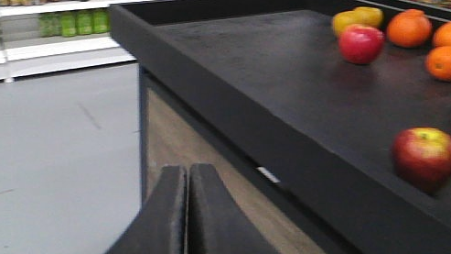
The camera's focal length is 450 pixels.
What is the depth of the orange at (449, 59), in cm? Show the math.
Physical span: about 6.6 cm
Edge pixels: (449, 46), (449, 81)
Span in pixels = 81 - 46 = 35 px
Distance from the camera = focal length * physical span / span in pixels = 450 * 6.6 / 35 = 84.9 cm
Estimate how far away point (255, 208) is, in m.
0.710
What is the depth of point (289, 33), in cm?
100.9
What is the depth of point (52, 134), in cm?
216.5
